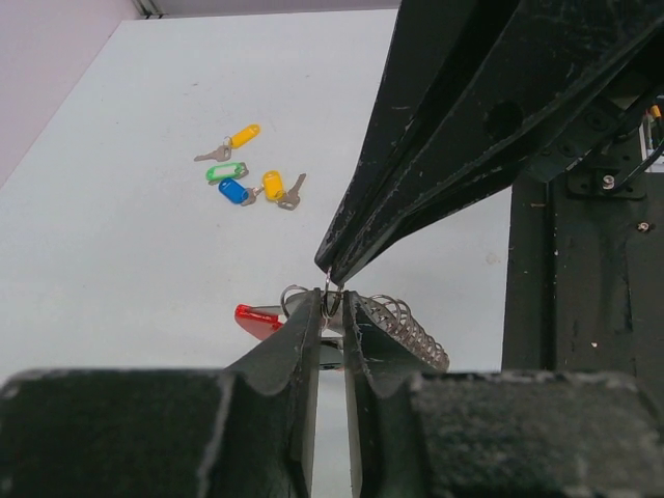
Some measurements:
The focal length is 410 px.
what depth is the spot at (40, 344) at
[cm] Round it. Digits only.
45
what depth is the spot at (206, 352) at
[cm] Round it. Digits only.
41
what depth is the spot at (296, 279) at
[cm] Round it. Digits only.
43
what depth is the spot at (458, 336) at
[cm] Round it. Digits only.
37
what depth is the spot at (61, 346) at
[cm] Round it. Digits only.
45
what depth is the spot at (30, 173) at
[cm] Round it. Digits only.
60
